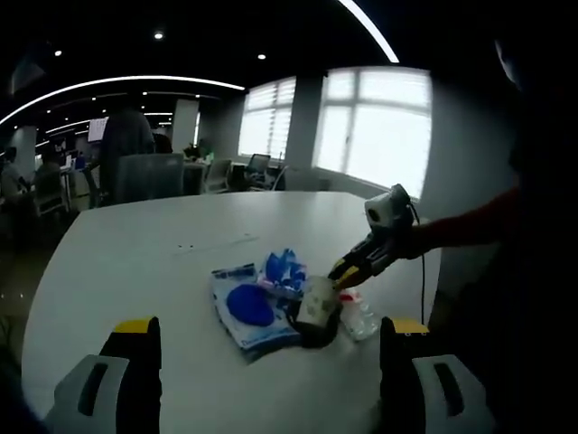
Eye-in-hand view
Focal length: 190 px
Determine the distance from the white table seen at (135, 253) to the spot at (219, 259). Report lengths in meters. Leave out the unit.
0.262
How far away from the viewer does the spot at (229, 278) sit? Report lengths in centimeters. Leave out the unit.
40.5
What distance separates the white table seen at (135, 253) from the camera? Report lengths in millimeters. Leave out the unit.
426
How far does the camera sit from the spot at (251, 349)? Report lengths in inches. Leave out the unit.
10.1
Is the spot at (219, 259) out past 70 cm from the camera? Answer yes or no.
no
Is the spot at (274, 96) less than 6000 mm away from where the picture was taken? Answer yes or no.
yes
